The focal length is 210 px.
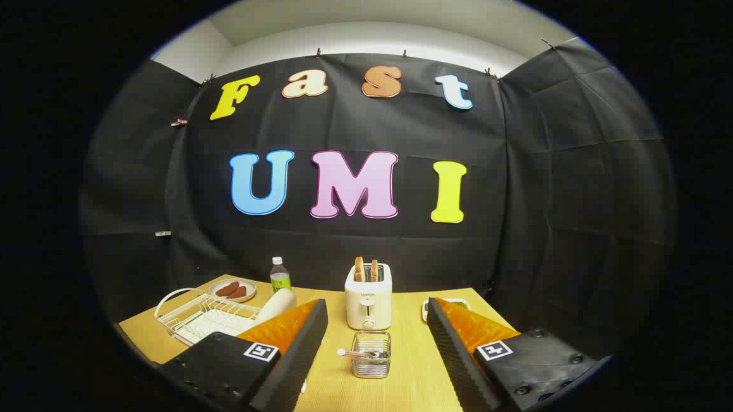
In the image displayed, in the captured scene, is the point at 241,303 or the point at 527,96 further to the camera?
the point at 527,96

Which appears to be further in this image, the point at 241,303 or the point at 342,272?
the point at 342,272

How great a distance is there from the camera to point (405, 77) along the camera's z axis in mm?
838

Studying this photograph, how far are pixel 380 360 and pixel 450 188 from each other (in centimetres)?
77.7

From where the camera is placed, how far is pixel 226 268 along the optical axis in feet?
2.660

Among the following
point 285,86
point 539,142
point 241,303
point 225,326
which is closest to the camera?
point 225,326

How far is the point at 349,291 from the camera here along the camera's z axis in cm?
45.6

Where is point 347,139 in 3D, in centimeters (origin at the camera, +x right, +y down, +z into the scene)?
(-8.3, -31.5, 81.6)

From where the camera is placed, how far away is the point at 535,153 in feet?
2.327

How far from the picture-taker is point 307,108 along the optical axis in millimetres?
812

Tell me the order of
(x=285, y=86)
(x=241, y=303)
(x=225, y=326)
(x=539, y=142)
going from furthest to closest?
(x=285, y=86)
(x=539, y=142)
(x=241, y=303)
(x=225, y=326)

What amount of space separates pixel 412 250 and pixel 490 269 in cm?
44.3

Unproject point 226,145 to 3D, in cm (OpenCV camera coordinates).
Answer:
(-68.2, -34.6, 79.3)

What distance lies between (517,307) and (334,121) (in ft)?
4.300

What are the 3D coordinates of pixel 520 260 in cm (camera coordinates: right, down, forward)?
(72.3, 28.4, 74.1)

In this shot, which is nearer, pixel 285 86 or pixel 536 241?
pixel 536 241

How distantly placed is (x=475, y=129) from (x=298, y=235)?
0.985 metres

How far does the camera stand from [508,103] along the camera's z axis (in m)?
0.824

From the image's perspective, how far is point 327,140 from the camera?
0.812m

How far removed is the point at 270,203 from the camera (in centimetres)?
80.2

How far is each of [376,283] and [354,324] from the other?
0.144 m

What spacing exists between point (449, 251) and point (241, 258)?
953mm

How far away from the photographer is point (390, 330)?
0.456 m
